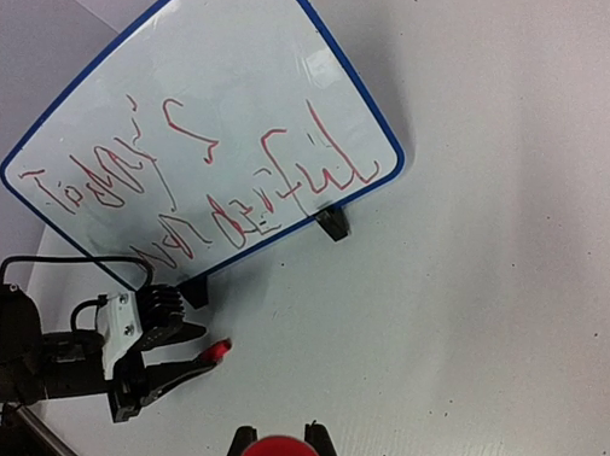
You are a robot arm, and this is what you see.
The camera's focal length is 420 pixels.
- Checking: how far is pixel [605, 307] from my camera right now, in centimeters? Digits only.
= 22.9
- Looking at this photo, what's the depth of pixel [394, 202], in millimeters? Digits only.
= 338
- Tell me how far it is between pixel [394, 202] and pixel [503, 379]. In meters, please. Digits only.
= 0.165
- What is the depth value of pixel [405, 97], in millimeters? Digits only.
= 367
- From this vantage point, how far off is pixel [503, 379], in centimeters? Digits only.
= 25.1
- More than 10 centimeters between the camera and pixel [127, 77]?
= yes
